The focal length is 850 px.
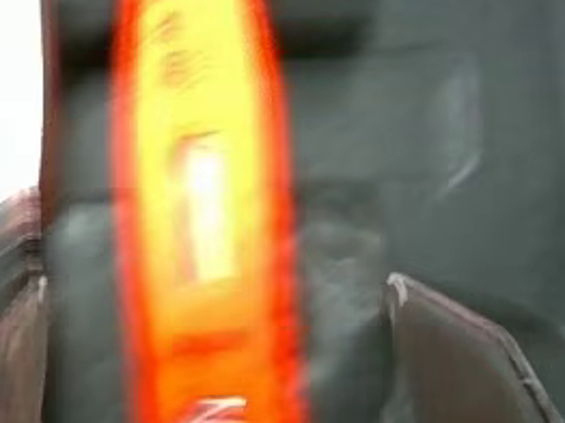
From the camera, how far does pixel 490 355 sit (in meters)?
0.078

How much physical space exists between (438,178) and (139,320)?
4.9cm

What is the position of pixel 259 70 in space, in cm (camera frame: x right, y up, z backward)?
(-0.3, 1.7, -10.6)

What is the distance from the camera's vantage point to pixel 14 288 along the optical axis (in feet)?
0.292

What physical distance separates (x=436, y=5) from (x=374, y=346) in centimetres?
5.2

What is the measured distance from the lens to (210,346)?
10.0 cm

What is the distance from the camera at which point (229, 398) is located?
0.327 feet

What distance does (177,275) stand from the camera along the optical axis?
0.329 feet

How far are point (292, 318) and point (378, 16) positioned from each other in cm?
4.6

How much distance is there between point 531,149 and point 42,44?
0.075 m

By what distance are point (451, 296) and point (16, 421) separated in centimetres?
4.9

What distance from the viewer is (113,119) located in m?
0.104

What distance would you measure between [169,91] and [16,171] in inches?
0.82

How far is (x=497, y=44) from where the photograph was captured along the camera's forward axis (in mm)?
136

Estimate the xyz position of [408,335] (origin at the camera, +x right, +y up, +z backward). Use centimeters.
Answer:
(1.5, -1.5, -10.3)

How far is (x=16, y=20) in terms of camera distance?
10.2 centimetres

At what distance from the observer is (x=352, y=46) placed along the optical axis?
0.122 meters

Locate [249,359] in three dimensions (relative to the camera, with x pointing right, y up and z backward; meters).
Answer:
(-0.004, -0.018, -0.101)
